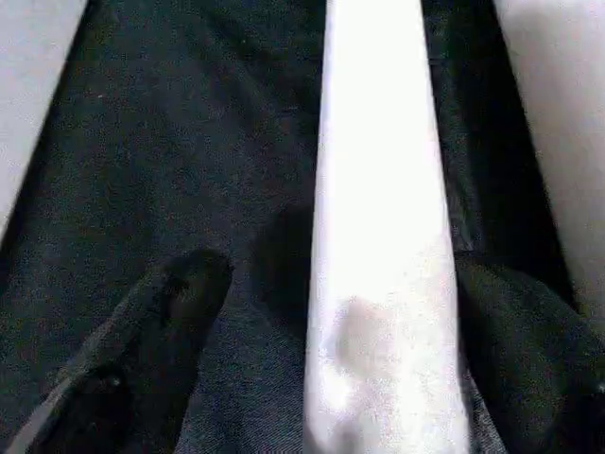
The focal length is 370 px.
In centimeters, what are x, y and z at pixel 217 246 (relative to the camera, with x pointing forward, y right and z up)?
(14.7, -3.2, -0.7)

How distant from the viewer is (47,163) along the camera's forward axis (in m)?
0.166

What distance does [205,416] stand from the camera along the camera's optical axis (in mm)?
128

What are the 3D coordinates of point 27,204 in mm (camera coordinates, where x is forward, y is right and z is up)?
(158, -116, 10)

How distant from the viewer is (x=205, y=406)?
0.129 m

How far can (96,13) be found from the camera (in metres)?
0.198

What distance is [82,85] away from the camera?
183 mm

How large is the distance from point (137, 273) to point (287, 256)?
2.39 inches

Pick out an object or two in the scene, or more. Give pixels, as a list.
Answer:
- white leg [379, 235]

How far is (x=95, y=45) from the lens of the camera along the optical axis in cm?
19.1

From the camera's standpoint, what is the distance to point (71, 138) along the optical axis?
0.173 m

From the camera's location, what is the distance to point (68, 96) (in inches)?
7.05
